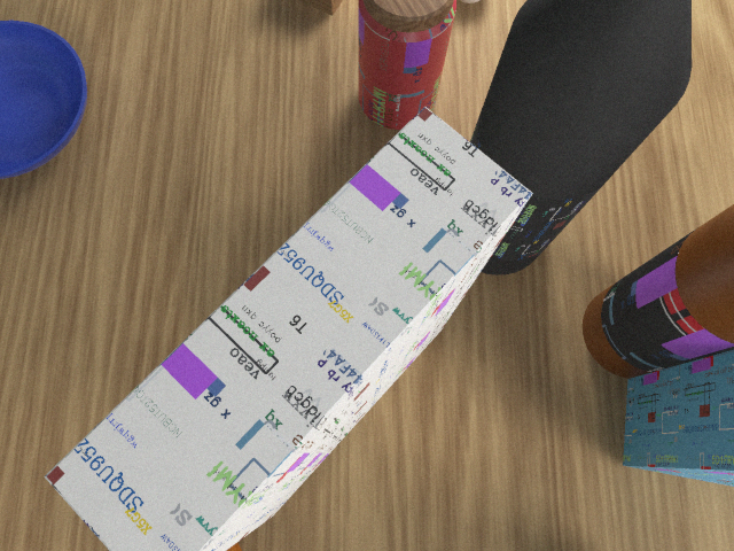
Depth to the point at (x=517, y=315), please.
19.3 inches
What's the depth of the box at (x=295, y=351) in this frame?
8.3 inches
what's the gap in depth from the point at (x=445, y=265) to the point at (x=674, y=276)
5.0 inches
